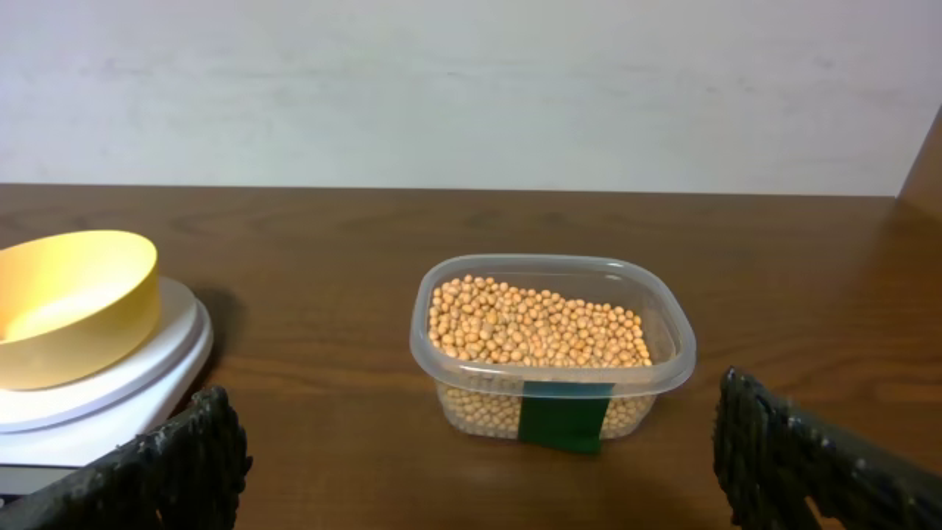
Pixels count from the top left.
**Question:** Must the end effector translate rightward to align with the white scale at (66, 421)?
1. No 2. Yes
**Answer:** 1

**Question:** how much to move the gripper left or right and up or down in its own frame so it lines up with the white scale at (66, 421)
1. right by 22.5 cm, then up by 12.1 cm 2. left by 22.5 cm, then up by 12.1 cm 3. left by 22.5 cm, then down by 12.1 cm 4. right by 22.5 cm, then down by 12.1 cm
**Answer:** 3

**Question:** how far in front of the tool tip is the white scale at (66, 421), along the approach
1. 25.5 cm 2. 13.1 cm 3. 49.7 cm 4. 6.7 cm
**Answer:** 2

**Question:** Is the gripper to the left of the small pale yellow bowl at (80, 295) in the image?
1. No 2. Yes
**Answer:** 1

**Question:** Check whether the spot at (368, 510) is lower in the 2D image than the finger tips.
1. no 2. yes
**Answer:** 2

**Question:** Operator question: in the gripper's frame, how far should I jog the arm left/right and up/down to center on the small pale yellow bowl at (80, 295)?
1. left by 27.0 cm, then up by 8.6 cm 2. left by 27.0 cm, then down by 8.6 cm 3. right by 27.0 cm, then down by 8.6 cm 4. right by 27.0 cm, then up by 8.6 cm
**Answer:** 2

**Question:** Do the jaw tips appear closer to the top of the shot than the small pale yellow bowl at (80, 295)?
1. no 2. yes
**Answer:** 1

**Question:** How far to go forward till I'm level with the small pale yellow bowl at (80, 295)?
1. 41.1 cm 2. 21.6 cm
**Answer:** 2

